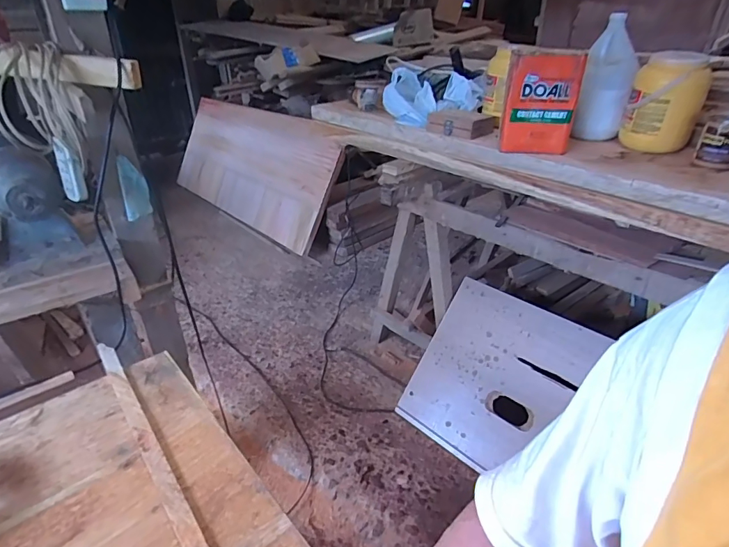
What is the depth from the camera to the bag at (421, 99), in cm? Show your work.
Edge pixels: (382, 94), (481, 104)
Real size across the view: about 33.2 cm
Apparent size = sqrt((481 - 382)^2 + (104 - 94)^2) = 100 px
Focal length: about 440 px
Distance from the camera = focal length * real size / apparent size = 440 * 33.2 / 100 = 146.1 cm
